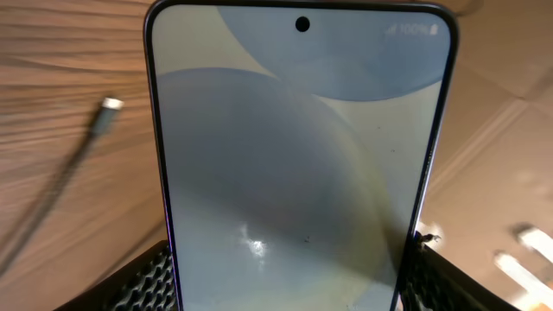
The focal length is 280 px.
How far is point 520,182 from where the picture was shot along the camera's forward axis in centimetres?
76.3

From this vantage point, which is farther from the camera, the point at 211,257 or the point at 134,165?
the point at 134,165

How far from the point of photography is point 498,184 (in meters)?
0.787

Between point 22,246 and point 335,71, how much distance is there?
260mm

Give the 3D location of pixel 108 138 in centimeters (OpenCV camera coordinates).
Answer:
(-12.5, -1.3, 20.7)

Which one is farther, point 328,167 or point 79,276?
point 79,276

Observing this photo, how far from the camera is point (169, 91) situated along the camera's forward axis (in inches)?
2.82

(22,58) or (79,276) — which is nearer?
(22,58)

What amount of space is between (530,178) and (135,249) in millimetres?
952

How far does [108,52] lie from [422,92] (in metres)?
0.171

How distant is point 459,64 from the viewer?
75.0 cm

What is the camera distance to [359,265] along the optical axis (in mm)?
87

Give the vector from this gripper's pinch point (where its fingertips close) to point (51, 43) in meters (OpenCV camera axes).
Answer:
(-0.110, -0.089, 0.041)

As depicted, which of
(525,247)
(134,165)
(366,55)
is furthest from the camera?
(525,247)

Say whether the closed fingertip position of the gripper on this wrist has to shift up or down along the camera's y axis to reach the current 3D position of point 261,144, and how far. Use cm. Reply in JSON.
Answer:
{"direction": "up", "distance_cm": 3.7}

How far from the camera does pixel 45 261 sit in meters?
0.237

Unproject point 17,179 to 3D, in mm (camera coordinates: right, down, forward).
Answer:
(-157, 14, 168)

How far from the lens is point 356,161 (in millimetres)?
76

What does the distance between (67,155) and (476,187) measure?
961 mm

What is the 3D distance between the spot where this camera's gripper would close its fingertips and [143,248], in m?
0.358

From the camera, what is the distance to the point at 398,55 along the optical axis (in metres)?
0.066

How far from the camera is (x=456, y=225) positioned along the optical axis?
86.8cm

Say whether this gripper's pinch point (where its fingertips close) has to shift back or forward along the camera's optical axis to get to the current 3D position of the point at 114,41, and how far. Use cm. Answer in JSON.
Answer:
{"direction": "forward", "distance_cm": 6.7}

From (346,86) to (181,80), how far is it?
41 mm

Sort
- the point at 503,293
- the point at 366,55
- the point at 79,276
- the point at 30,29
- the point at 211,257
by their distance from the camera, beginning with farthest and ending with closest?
1. the point at 503,293
2. the point at 79,276
3. the point at 30,29
4. the point at 211,257
5. the point at 366,55

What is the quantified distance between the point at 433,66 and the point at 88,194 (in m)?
0.256

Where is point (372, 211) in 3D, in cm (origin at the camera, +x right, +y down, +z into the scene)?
(2.7, 1.6, 8.0)
